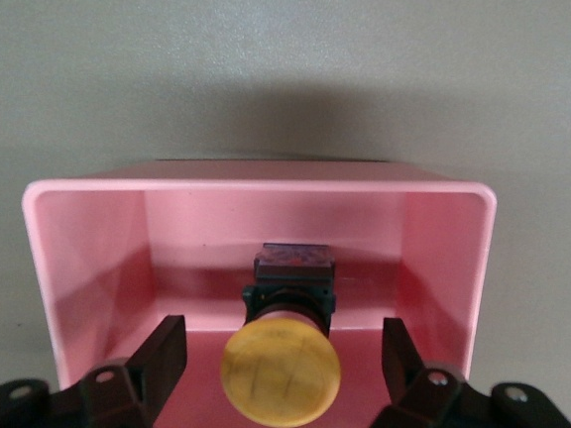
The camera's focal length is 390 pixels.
### Sideways move to line up with the pink bin located at (82, 249), please. In cm, please. Tell me briefly.
From here, 7.0 centimetres to the left.

### In the camera's picture, would you move the gripper up or down to point at the pink bin located at (82, 249)? Tell me briefly.
Go up.

### Figure out the distance from the fingertips to the yellow button located at (281, 374). In cm, please. Tell me briefly.
The yellow button located at (281, 374) is 4.5 centimetres away.

